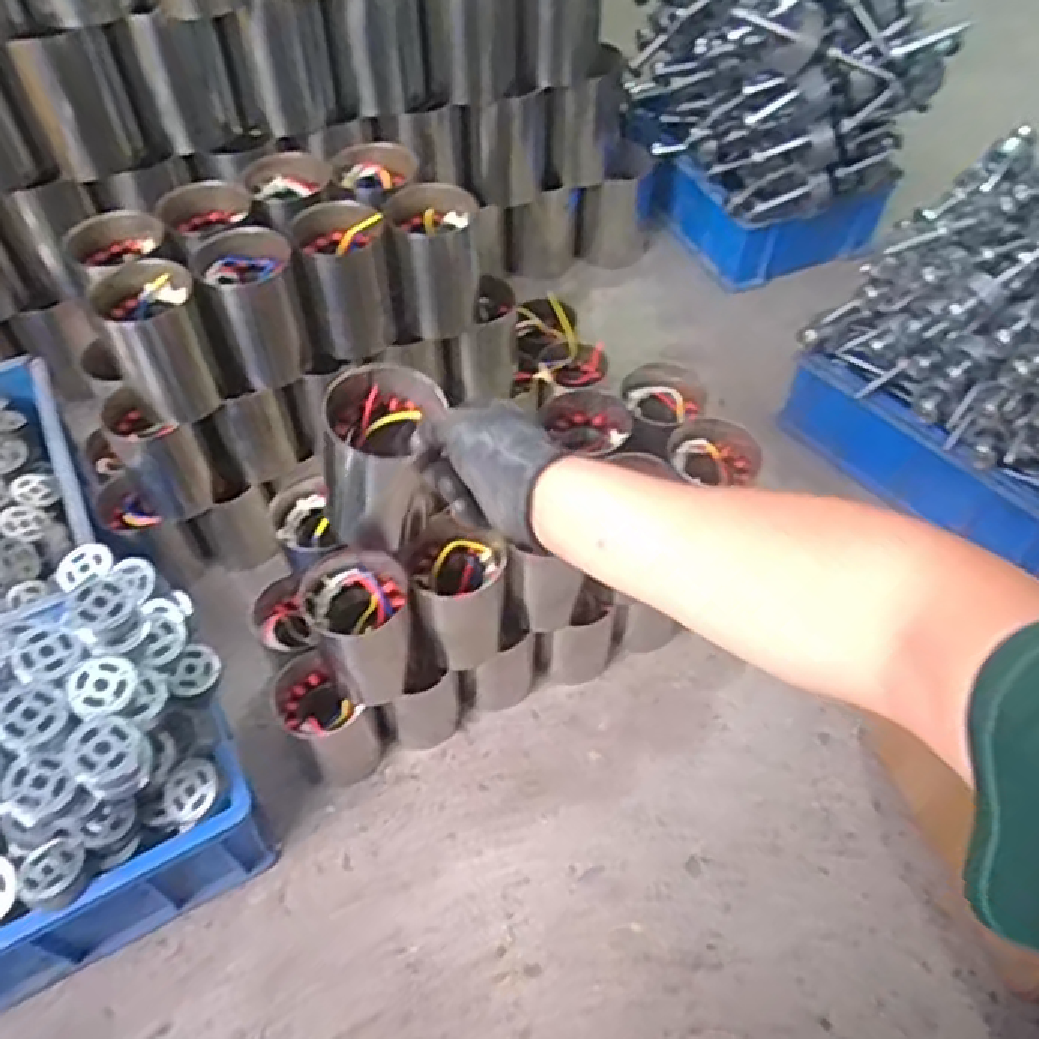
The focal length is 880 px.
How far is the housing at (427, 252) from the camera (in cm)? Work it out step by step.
Edge pixels: (428, 182), (446, 339)
Real size ≈ 17.1 cm
Apparent size = √((446 - 428)² + (339 - 182)²) = 158 px
Depth = focal length × real size / apparent size = 880 × 17.1 / 158 = 95.2 cm
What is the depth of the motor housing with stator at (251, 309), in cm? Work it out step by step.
Edge pixels: (235, 228), (263, 390)
Real size ≈ 17.1 cm
Apparent size = √((263 - 235)² + (390 - 228)²) = 164 px
Depth = focal length × real size / apparent size = 880 × 17.1 / 164 = 91.8 cm
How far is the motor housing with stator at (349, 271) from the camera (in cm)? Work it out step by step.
Edge pixels: (330, 201), (350, 364)
Real size ≈ 17.6 cm
Apparent size = √((350 - 330)² + (364 - 201)²) = 164 px
Depth = focal length × real size / apparent size = 880 × 17.6 / 164 = 94.4 cm
